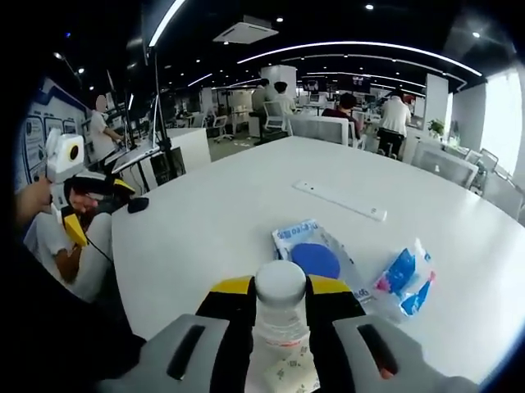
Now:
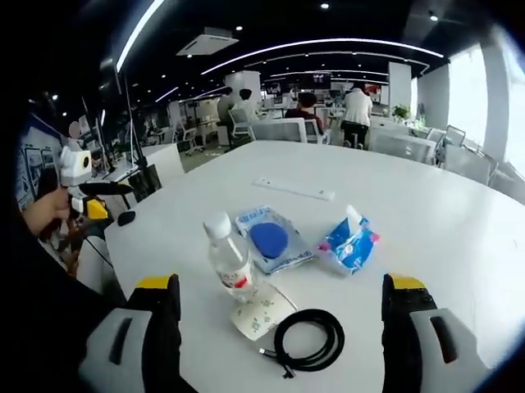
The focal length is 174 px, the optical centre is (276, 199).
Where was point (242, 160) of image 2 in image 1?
[279, 155]
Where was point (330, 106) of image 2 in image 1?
[365, 111]
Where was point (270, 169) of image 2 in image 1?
[312, 171]
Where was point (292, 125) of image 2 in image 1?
[331, 125]
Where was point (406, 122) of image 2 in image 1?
[441, 138]
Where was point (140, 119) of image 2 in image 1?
[171, 102]
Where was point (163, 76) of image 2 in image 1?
[198, 61]
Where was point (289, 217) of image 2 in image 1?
[340, 239]
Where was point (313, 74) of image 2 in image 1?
[353, 76]
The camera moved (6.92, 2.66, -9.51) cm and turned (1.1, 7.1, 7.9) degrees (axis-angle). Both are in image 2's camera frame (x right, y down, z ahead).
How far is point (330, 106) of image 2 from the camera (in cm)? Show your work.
Match in image 1: (365, 111)
Lens distortion: too large to triangulate
Depth ≈ 312.4 cm
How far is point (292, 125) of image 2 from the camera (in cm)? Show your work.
Match in image 1: (331, 125)
Lens distortion: too large to triangulate
Depth ≈ 115.1 cm
